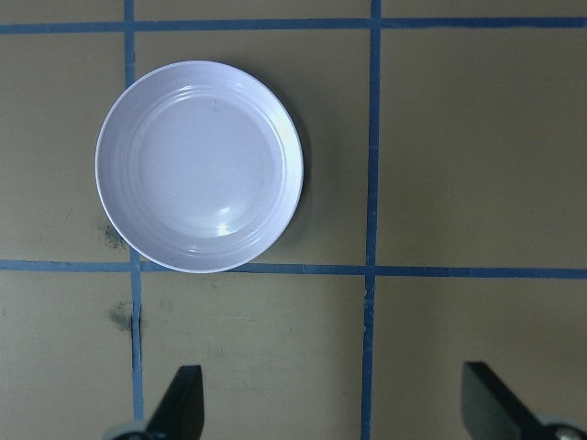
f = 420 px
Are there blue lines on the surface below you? Yes, blue lines cross the surface in a grid.
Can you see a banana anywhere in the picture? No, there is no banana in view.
Is the spot at pixel column 141, row 325 more than 8.8in from where the picture was taken? Reply YES or NO. YES.
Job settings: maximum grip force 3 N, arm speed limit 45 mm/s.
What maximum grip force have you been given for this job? The maximum grip force is 3 N.
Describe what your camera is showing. A round white plate sits on a brownish surface marked with a grid of blue lines, with dark gripper fingers at the bottom edge.
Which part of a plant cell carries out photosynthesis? Photosynthesis takes place in the chloroplasts.
